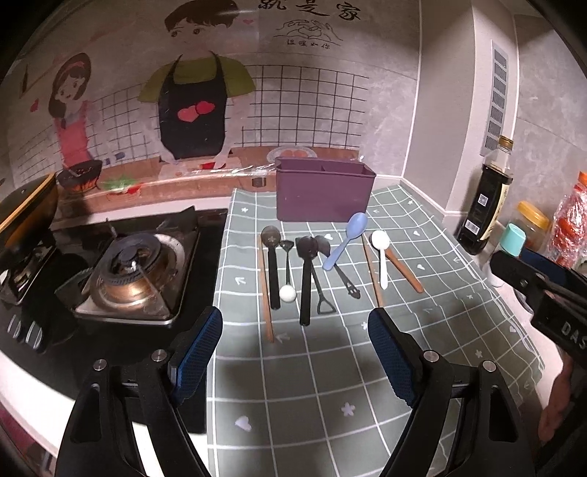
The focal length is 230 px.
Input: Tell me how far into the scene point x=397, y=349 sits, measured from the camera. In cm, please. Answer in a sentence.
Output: Along the camera's viewing axis, point x=397, y=349 is 7.5cm out.
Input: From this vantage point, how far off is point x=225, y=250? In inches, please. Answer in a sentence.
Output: The estimated depth of point x=225, y=250 from the camera is 13.6in.
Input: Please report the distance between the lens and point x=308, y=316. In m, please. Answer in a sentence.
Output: The depth of point x=308, y=316 is 0.264m.
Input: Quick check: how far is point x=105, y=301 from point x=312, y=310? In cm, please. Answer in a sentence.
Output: Point x=105, y=301 and point x=312, y=310 sit about 29.9cm from each other.
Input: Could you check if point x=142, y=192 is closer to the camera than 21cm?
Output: No
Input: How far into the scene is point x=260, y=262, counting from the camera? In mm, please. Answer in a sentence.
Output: The distance between the lens and point x=260, y=262 is 337mm.
